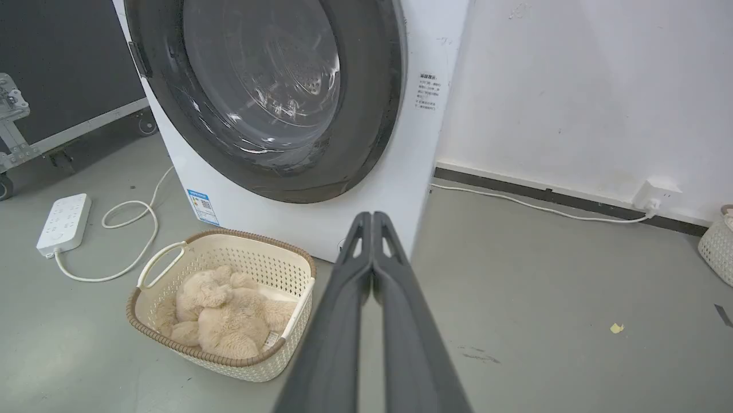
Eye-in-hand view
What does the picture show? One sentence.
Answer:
A gripper points toward a white front-loading washing machine on a grey floor, with a basket holding a fluffy beige item in front of it and a power strip to the left.
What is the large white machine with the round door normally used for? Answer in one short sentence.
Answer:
It is used for washing clothes.
Camera distance of the point at [552, 152]?
Answer:
about 88.5 centimetres
The door @ [366, 104] — depth?
Answer:
about 38.9 centimetres
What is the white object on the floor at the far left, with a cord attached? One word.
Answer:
Powerstrip
Range to the point at [85, 171]?
Answer:
about 102.8 centimetres
